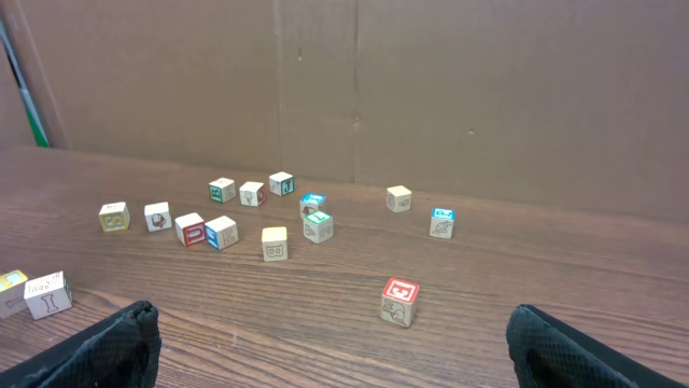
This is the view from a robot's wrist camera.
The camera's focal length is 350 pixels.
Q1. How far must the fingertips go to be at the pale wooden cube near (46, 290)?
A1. 0.383 meters

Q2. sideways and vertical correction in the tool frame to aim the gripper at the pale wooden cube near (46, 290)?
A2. left by 0.290 meters and down by 0.157 meters

